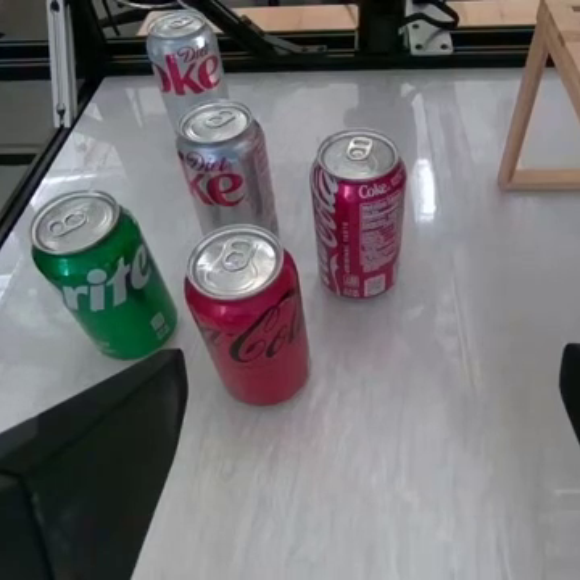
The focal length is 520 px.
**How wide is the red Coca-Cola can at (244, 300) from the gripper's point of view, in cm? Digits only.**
6.0

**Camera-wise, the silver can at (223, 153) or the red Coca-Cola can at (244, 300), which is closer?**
red Coca-Cola can

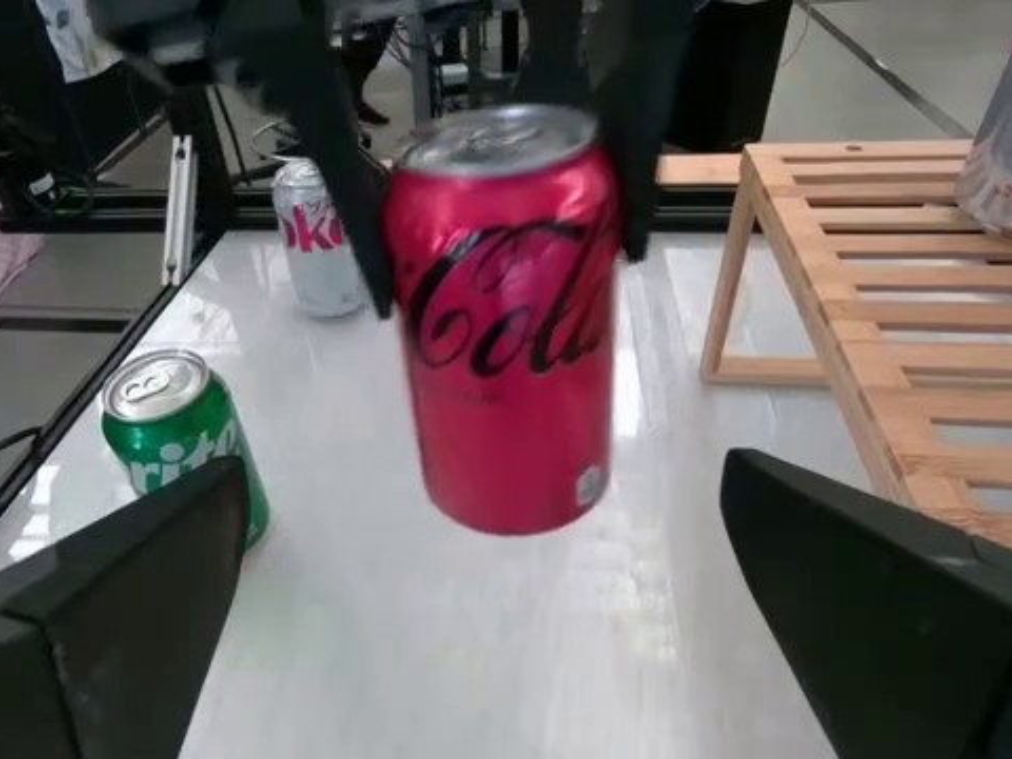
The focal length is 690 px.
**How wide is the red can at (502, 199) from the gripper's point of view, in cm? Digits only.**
5.5

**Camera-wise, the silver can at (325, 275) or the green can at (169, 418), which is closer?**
green can

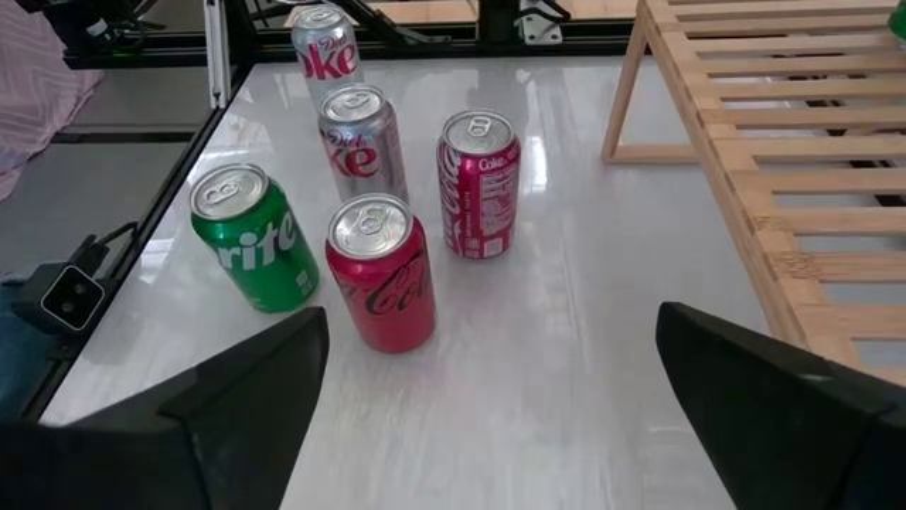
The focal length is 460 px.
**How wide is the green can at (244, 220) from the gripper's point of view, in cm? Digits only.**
6.3

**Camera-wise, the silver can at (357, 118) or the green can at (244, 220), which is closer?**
green can

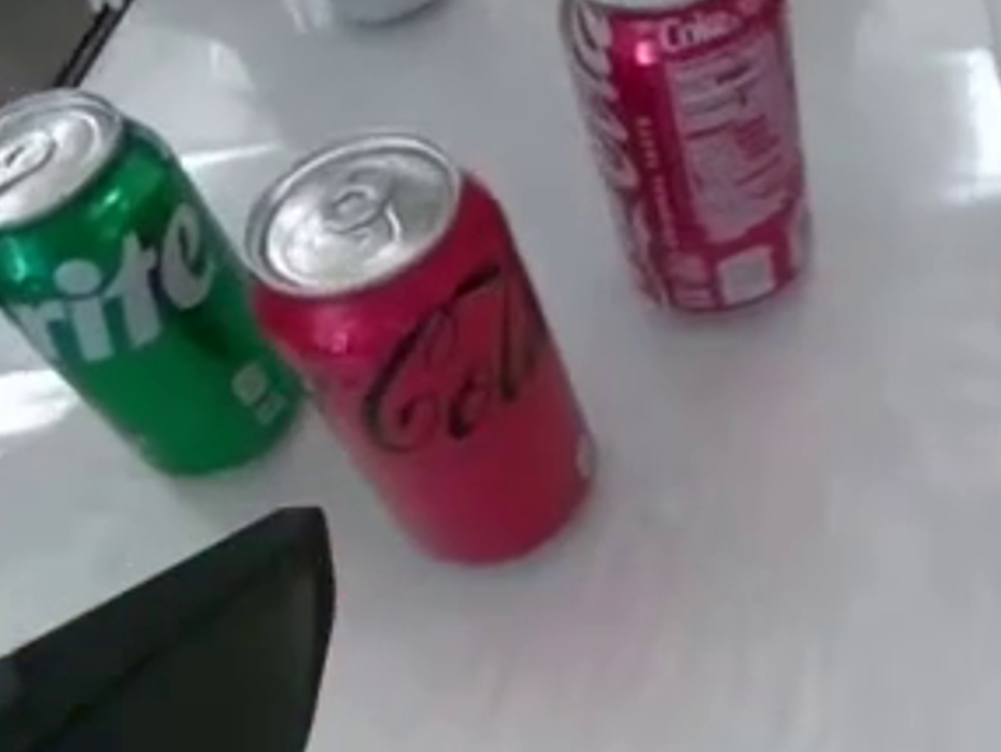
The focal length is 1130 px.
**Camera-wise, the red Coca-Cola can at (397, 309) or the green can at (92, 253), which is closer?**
red Coca-Cola can

